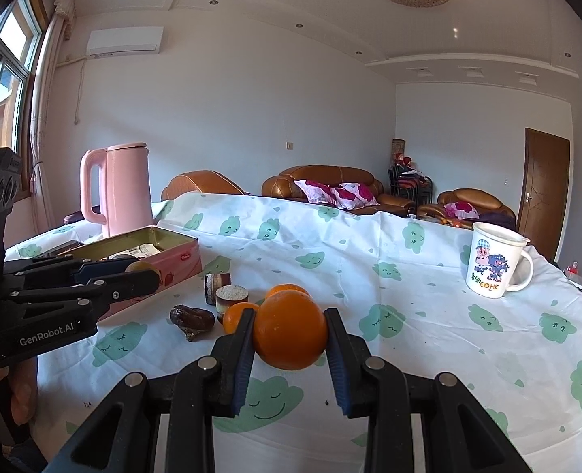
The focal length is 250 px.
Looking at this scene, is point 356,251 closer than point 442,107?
Yes

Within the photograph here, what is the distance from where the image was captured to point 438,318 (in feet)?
0.791

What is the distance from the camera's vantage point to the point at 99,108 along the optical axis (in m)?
1.631

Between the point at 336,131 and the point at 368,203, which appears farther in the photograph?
the point at 336,131

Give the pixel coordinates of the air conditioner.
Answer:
(125,41)

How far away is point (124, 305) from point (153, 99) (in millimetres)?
2556

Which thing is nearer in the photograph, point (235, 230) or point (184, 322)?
point (184, 322)

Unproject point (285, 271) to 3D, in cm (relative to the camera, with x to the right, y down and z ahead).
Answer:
(-0.7, 5.0, 35.4)

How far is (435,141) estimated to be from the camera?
12.192 feet

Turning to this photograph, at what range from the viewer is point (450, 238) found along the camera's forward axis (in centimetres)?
40.5

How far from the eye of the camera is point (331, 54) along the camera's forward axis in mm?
3045

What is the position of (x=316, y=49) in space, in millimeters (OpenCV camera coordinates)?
(371, -2741, 2873)

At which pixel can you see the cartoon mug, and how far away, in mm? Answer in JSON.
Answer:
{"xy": [492, 261], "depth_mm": 270}

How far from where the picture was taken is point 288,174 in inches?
116.50

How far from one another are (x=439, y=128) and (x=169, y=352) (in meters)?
4.879

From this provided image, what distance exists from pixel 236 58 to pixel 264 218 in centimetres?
279.6

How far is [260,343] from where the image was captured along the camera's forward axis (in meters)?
0.097

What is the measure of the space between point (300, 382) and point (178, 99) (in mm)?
2746

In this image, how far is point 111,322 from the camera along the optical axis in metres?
0.205
